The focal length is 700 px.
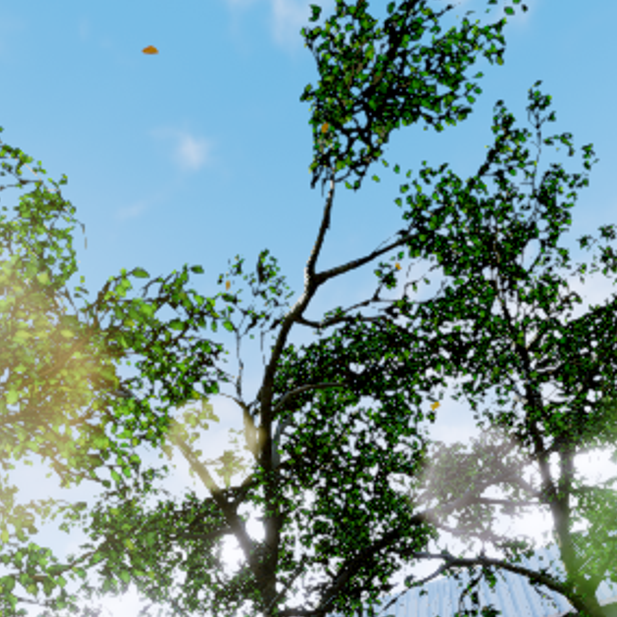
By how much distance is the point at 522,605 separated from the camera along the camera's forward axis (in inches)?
967

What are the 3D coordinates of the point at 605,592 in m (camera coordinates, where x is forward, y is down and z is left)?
(23.25, 10.28, -10.78)

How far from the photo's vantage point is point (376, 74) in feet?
32.0

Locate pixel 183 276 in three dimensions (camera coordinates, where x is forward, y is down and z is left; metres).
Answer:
(8.20, -0.26, 1.40)

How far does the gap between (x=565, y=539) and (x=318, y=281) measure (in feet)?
34.5

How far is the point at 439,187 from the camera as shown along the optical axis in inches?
413

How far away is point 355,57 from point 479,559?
34.7 feet

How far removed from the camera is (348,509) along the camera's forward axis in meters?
13.7

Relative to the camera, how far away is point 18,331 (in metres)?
6.48

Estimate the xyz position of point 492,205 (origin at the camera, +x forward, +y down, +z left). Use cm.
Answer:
(1443, -184, -365)

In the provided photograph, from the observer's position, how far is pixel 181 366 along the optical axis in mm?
8589

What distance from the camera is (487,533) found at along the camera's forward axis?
49.0 feet

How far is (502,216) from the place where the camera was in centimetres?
1385

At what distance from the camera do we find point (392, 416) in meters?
16.8
